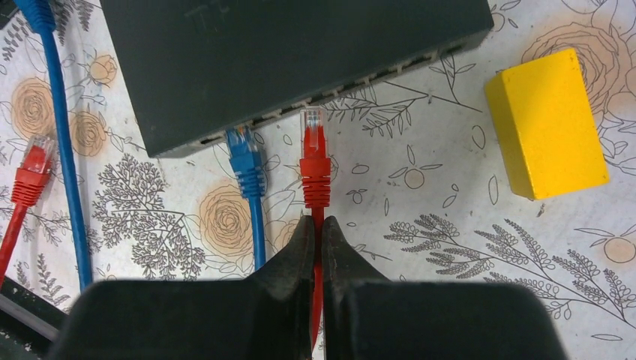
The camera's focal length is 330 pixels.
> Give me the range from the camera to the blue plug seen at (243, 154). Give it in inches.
approx. 6.0 inches
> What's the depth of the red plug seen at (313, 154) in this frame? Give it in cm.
approx. 13.6 centimetres
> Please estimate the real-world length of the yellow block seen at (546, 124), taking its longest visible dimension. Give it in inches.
approx. 2.0 inches
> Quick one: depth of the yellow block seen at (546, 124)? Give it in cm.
approx. 11.6 centimetres
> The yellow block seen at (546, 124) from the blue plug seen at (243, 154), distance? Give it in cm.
approx. 12.4 centimetres
